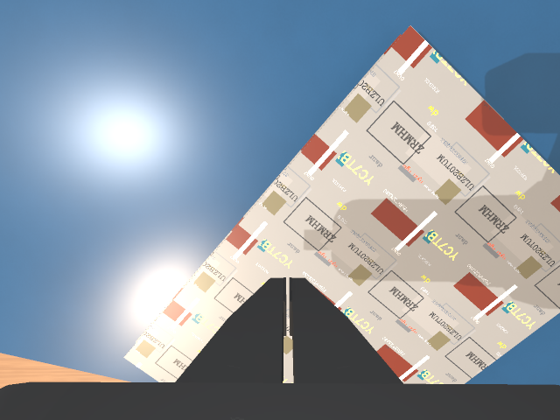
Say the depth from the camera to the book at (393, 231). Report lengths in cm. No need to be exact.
17
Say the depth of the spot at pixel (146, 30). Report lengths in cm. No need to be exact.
17
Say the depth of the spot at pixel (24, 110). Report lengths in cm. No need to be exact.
18
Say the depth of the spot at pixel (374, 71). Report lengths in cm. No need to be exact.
15
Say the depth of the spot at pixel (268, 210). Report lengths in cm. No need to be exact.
17
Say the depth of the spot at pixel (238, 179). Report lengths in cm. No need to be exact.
18
